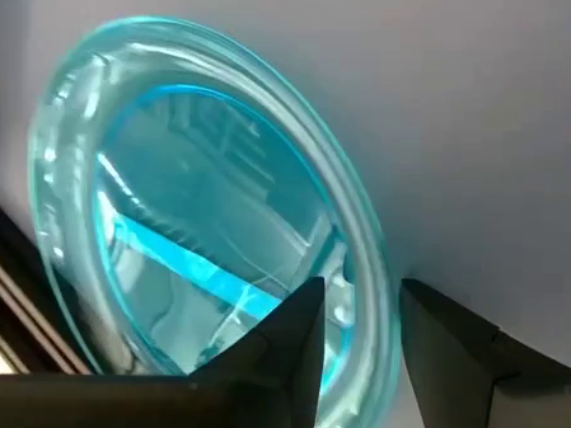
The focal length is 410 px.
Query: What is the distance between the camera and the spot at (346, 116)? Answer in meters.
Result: 0.109 metres
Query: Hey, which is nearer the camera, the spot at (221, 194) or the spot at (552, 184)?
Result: the spot at (552, 184)
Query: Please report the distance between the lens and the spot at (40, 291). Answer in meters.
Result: 0.219 metres
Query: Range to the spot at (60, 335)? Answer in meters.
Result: 0.205 metres
